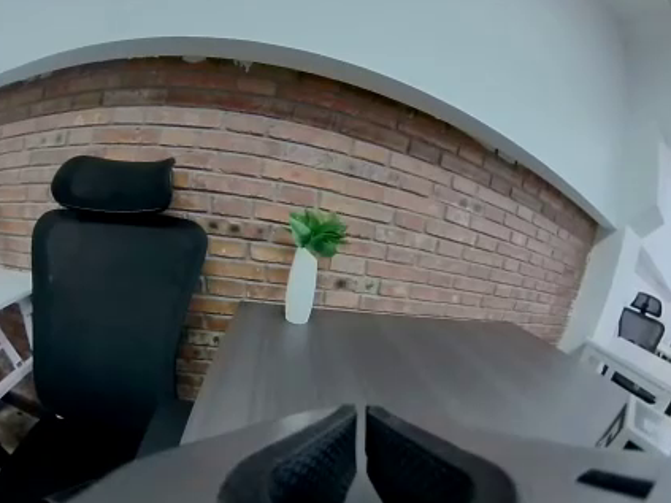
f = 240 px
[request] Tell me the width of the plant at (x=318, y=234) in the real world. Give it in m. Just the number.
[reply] 0.126
